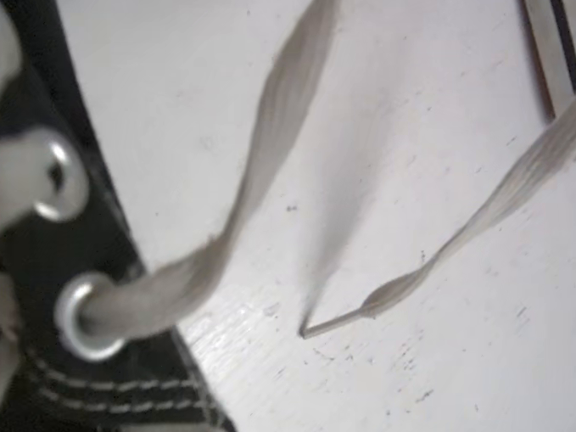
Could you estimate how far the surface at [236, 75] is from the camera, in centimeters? I'd estimate 14.4 centimeters.
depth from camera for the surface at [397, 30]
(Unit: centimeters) I'd say 17.5 centimeters.
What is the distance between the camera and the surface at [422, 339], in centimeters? Roughly 19.3 centimeters from the viewpoint.
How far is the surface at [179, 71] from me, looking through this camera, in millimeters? Roughly 135 millimeters from the viewpoint.
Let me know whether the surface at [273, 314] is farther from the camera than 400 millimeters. no
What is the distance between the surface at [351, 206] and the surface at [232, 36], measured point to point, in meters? About 0.055 meters, straight-line.
